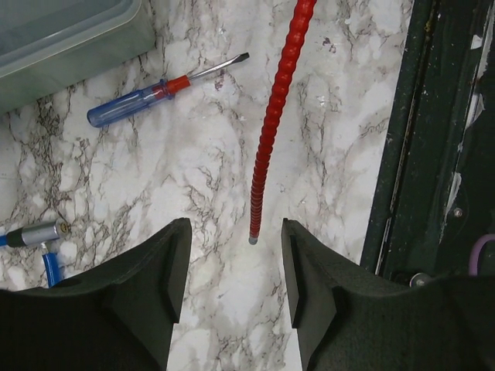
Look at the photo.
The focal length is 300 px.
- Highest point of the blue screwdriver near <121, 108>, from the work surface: 20 mm.
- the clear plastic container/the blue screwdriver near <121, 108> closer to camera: The clear plastic container.
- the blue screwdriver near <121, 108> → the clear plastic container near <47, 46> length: 105 mm.
